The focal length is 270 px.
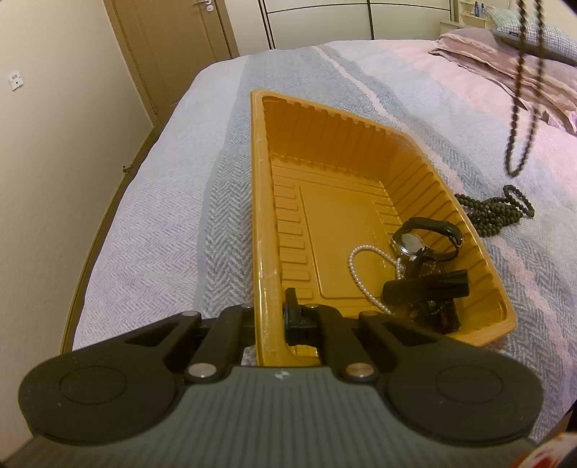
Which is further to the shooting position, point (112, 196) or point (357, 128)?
point (112, 196)

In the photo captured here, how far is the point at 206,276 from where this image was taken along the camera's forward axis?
259 millimetres

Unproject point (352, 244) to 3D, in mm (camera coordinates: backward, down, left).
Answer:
(-249, 16, -69)

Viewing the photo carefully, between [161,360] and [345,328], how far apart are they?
2.27 inches

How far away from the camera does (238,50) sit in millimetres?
1807

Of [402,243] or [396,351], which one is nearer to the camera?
[396,351]

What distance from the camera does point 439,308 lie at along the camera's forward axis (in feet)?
0.623

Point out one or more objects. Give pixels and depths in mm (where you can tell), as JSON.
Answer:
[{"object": "bead strand", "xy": [519, 90]}, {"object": "orange tray", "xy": [261, 201], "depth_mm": 162}]

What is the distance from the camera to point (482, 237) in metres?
0.241

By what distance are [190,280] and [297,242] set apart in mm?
116

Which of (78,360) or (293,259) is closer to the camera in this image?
(78,360)

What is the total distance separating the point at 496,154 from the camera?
1.100 ft

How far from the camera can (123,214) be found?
357 millimetres

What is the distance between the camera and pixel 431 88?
1.829 ft

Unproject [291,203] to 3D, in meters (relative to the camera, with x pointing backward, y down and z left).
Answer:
(-0.260, -0.023, -0.011)

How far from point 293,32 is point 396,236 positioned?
221.7cm

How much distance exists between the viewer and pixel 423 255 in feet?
0.721

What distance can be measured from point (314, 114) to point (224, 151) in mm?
209
